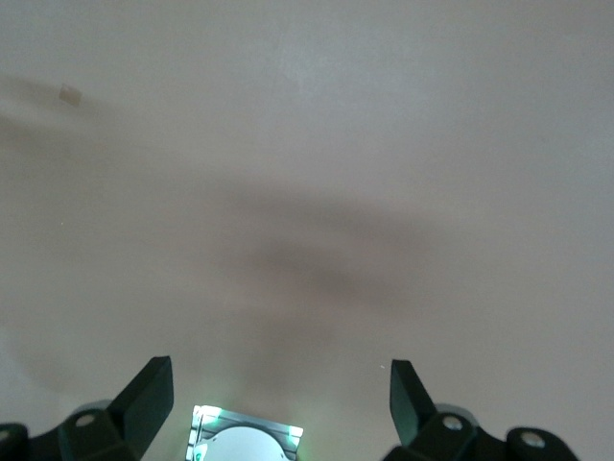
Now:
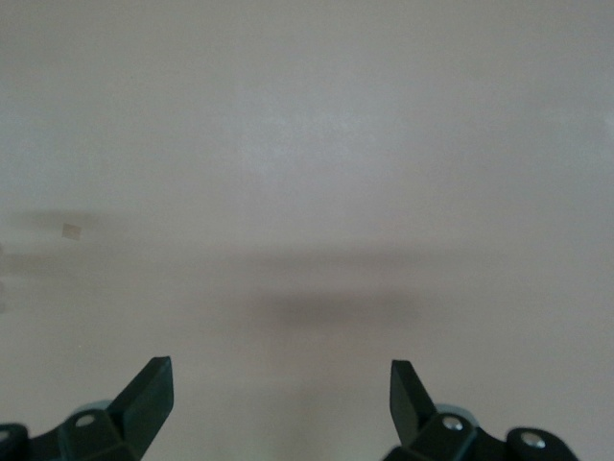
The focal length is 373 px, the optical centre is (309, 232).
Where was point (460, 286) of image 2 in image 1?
[474, 258]
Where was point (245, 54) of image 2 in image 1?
out of view
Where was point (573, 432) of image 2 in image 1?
[532, 419]
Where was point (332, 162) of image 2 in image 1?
[379, 90]
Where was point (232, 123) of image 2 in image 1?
[278, 13]
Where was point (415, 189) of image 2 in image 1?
[460, 144]
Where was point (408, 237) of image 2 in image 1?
[436, 194]
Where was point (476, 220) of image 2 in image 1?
[512, 194]
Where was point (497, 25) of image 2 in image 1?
out of view
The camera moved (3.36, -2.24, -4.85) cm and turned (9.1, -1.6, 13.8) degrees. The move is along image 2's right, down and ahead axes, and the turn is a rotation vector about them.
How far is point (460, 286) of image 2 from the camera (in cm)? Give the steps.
In image 1: (474, 258)
Lens distortion: small
With the camera's turn undone = (474, 258) rotated by (-9.1, 1.6, -13.8) degrees = (498, 276)
Shift in x = 498 − 460 = 38 px
Pixels from centre = 498 − 309 = 189 px
Depth = (focal length × move right − pixels from centre × move ahead) / shift = (373 × 3.36 − 189 × (-4.85)) / 38 = (1253.28 − (-916.65)) / 38 = 2169.93 / 38 = 57.1 cm
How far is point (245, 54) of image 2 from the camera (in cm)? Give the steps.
In image 1: out of view, so can't triangulate
Depth ≈ 54.9 cm
